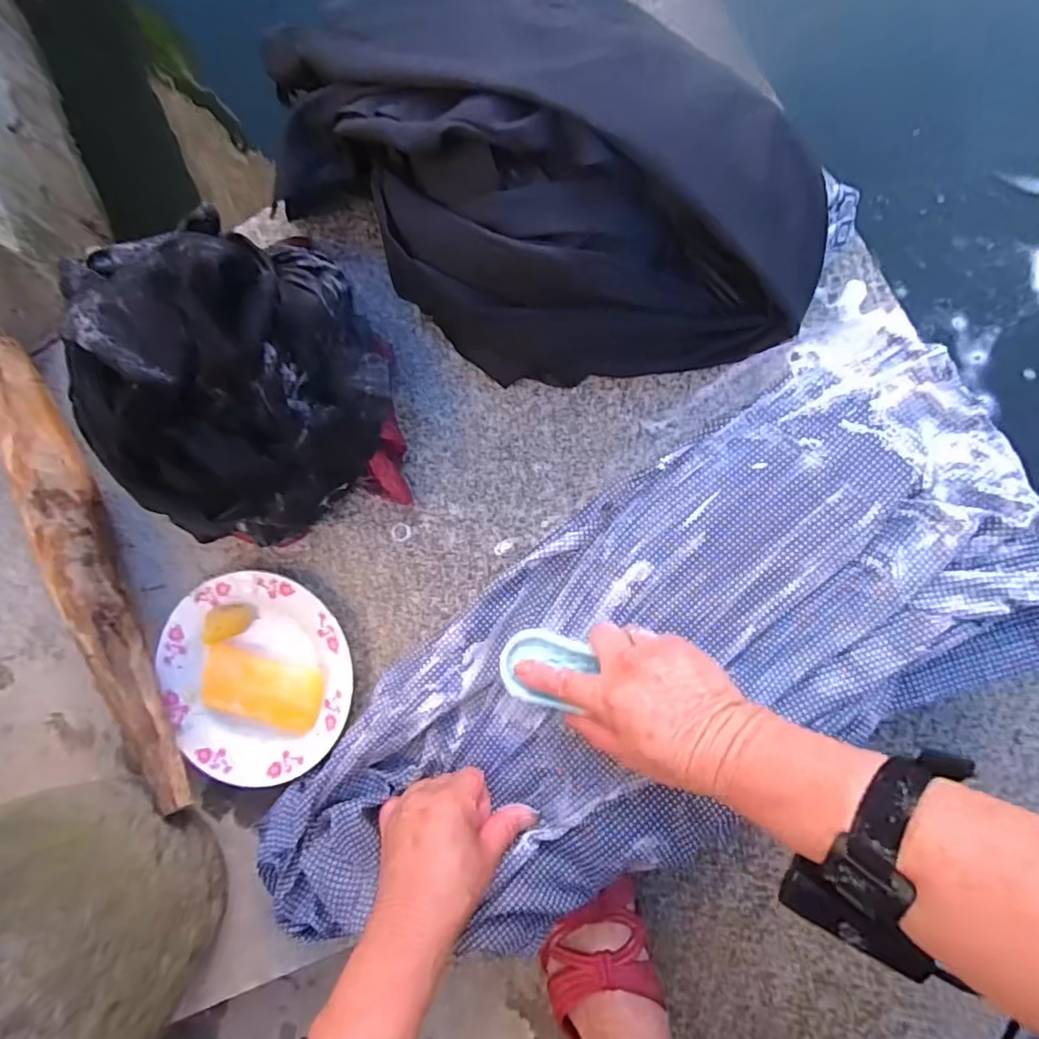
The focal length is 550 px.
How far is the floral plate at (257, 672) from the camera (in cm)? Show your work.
Opposite edges: (253, 571), (253, 788)
Actual span ≈ 18.0 cm
Span in the image = 788 − 571 = 217 px
Distance = focal length × actual span ÷ span in the image = 550 × 18.0 ÷ 217 = 45.6 cm
